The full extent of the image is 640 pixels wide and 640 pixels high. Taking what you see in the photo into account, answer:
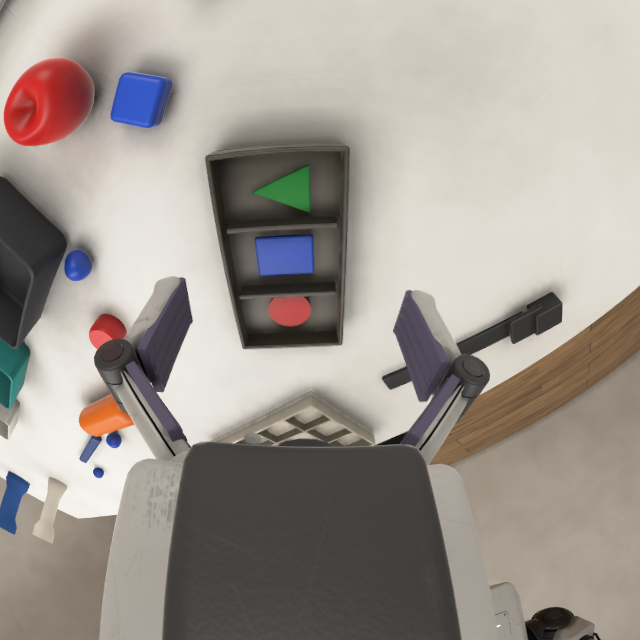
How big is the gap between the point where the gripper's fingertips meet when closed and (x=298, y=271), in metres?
0.054

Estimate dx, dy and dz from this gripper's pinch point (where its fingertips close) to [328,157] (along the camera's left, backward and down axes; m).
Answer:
(-0.015, -0.008, -0.077)

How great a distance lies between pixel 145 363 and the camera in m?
0.093

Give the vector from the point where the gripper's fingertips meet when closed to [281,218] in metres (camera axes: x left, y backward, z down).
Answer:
(0.010, -0.028, -0.049)

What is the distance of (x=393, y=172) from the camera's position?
0.156 meters

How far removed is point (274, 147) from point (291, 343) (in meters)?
0.127

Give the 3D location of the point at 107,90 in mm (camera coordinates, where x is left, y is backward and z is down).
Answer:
(117, -108, -127)

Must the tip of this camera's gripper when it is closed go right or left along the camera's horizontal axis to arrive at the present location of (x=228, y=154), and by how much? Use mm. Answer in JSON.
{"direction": "left", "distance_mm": 32}

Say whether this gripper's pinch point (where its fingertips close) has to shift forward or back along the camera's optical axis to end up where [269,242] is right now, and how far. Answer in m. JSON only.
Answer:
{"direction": "forward", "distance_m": 0.035}

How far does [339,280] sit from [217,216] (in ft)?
0.265

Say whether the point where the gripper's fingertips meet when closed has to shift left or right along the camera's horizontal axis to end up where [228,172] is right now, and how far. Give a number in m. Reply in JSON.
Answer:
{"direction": "left", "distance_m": 0.037}

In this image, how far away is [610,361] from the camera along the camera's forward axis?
1674mm

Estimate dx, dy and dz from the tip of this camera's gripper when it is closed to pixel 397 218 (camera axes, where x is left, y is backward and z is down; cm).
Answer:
(-5.7, -3.8, -5.4)

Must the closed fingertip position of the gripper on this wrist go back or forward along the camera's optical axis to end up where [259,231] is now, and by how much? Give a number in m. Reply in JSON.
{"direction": "forward", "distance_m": 0.022}

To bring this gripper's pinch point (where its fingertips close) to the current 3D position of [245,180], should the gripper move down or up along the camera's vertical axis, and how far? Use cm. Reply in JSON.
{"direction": "up", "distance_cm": 6.7}

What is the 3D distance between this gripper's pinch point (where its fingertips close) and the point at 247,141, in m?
0.091

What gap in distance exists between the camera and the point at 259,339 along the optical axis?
21.4 cm

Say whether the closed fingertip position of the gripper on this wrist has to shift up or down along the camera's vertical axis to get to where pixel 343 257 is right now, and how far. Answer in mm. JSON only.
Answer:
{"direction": "up", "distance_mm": 28}

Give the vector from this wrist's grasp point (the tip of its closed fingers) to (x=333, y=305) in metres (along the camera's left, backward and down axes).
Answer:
(-0.020, -0.071, -0.003)

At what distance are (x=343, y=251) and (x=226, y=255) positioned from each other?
0.213ft
